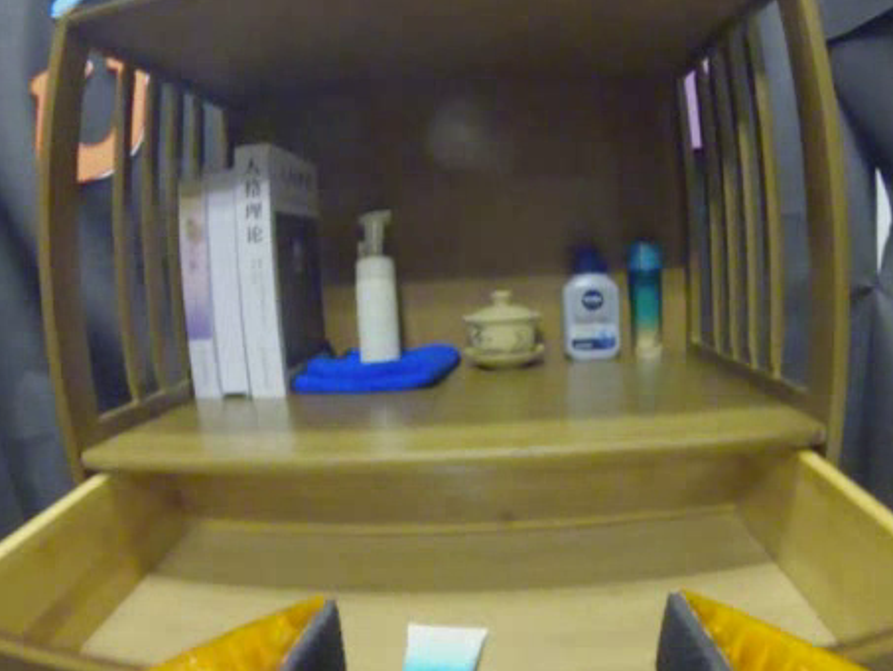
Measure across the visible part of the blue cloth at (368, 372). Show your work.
Real span: about 16.8 cm
Edge pixels: (292, 381), (458, 362)
Apparent span = sqrt((458 - 292)^2 + (381 - 362)^2) = 167 px
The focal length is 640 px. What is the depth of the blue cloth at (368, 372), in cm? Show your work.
Distance = focal length * real span / apparent span = 640 * 16.8 / 167 = 64.4 cm
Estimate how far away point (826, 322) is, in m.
0.38
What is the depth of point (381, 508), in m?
0.49
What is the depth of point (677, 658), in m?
0.13
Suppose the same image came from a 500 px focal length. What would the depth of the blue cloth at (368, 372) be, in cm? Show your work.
Distance = focal length * real span / apparent span = 500 * 16.8 / 167 = 50.3 cm
